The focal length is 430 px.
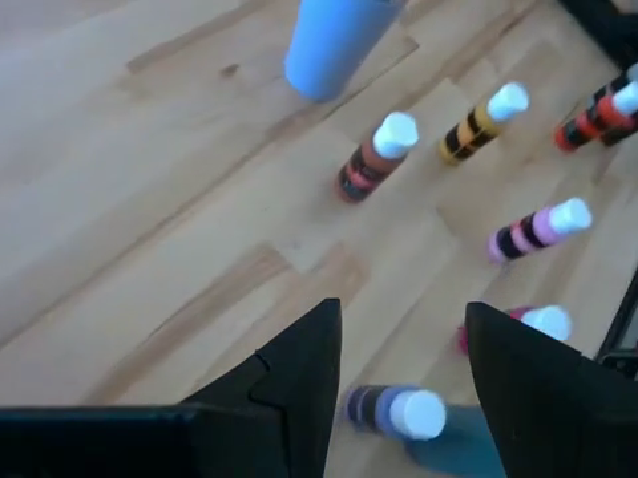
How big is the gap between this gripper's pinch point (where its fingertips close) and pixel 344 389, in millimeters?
239

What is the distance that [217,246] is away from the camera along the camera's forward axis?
334 millimetres

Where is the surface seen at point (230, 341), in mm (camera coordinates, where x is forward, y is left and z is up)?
(316, 62, -74)

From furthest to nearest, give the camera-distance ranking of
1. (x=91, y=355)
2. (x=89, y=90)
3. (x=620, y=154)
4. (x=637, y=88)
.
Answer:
(x=620, y=154) > (x=637, y=88) > (x=89, y=90) > (x=91, y=355)

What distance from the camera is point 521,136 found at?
1.548 ft

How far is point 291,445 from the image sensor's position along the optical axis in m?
0.065

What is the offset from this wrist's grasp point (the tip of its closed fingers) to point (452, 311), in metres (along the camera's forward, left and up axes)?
(0.268, -0.098, -0.045)

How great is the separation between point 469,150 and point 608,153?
0.822 feet

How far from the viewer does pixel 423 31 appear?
1.548 ft

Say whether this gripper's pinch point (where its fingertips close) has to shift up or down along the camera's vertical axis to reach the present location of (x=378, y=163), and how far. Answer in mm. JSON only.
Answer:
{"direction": "up", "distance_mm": 76}

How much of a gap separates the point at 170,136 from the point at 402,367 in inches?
10.25

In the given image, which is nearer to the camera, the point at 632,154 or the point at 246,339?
the point at 246,339

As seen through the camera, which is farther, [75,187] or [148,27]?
[148,27]

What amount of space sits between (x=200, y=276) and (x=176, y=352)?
5.5 cm

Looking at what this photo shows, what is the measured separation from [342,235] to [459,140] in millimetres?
148

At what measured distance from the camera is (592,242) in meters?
0.457

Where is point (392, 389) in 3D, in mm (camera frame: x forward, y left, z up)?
(269, -47, -96)

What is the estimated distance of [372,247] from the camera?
1.218 feet

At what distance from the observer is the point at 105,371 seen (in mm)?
289

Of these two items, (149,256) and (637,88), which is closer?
(149,256)

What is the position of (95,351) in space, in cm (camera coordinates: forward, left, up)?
(29.1, 14.3, -7.2)

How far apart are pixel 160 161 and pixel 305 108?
0.135 meters

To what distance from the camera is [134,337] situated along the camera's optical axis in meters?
0.300

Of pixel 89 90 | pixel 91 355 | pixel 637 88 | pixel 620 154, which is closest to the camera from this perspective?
pixel 91 355

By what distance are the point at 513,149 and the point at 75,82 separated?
1.367ft

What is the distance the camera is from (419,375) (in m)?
0.349

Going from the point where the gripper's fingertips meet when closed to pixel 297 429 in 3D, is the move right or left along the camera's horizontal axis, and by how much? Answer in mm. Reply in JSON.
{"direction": "left", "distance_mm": 25}
